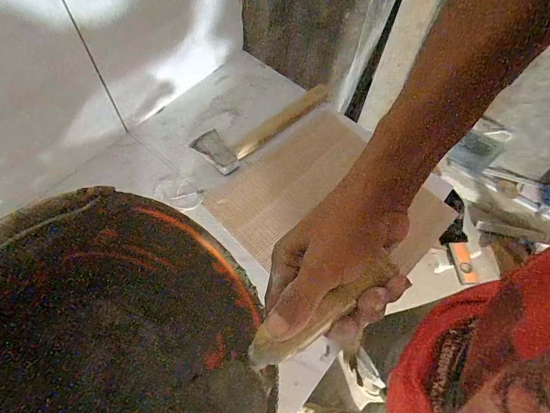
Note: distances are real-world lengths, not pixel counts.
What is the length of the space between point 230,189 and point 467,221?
129.8cm

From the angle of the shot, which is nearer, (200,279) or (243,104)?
(200,279)

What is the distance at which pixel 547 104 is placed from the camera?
1.279 m

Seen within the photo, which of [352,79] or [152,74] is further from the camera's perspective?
[352,79]

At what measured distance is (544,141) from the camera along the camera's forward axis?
1.384 meters

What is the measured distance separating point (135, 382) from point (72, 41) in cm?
42.1

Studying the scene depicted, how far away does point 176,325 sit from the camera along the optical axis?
1.135 feet

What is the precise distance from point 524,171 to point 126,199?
168.3 centimetres

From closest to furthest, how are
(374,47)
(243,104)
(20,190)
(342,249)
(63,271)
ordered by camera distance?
(342,249) → (63,271) → (20,190) → (243,104) → (374,47)

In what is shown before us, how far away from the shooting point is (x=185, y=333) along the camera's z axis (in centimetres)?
34.6

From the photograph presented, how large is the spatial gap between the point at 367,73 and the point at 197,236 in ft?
4.490

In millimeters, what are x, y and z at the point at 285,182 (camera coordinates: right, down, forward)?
(18, -39, 577)

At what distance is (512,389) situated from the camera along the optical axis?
0.720 ft

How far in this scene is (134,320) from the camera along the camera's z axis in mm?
323

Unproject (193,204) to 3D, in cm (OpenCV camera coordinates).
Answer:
(-13.1, -0.3, 56.3)

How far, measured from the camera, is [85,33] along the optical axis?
18.00 inches

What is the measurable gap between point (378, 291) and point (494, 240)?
4.838 feet

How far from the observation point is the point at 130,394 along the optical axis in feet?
0.905

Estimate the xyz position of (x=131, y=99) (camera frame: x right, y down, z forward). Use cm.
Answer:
(-23.9, -17.8, 58.5)

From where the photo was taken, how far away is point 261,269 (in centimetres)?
51.1

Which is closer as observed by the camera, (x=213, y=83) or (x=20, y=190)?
(x=20, y=190)

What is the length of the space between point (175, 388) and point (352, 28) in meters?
1.212

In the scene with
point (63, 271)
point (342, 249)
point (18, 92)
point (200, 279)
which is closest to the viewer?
point (342, 249)
